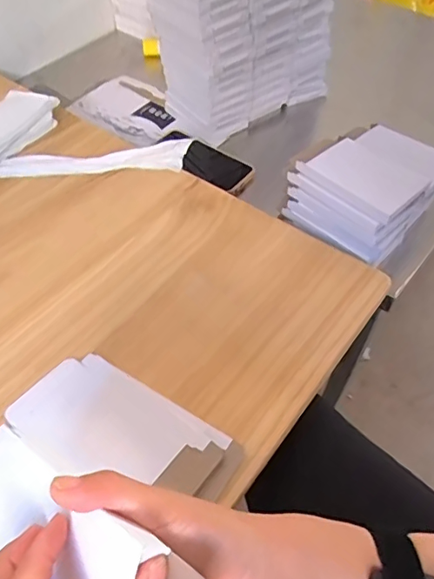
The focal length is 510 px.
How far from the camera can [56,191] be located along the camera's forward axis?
0.69 meters

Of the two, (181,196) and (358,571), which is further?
(181,196)

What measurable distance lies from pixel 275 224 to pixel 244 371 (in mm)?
213

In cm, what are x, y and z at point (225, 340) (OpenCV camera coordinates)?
(0.9, 5.5, 54.2)

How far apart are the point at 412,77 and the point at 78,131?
0.67 metres

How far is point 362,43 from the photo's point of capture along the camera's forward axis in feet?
3.62

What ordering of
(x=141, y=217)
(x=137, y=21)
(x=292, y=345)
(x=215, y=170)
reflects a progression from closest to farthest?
(x=292, y=345), (x=141, y=217), (x=215, y=170), (x=137, y=21)

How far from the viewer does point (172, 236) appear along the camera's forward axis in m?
0.64

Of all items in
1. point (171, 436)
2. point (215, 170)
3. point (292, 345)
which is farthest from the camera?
point (215, 170)

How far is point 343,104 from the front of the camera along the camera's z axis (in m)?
1.08

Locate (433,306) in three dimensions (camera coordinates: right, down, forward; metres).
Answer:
(0.522, 0.042, 1.221)

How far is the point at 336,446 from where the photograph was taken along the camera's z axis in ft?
1.73

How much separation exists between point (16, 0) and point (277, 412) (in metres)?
0.86

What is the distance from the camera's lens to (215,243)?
2.053 ft

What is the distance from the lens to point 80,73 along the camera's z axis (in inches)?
40.48

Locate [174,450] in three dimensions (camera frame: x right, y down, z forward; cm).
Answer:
(-3.8, 14.4, 45.1)

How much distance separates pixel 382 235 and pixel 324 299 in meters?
0.12

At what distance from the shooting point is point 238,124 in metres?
0.87

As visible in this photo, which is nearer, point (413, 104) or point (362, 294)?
point (362, 294)

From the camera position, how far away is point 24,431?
17.89 inches

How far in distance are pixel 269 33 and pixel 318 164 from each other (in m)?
0.28

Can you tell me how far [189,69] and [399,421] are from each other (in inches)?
30.79
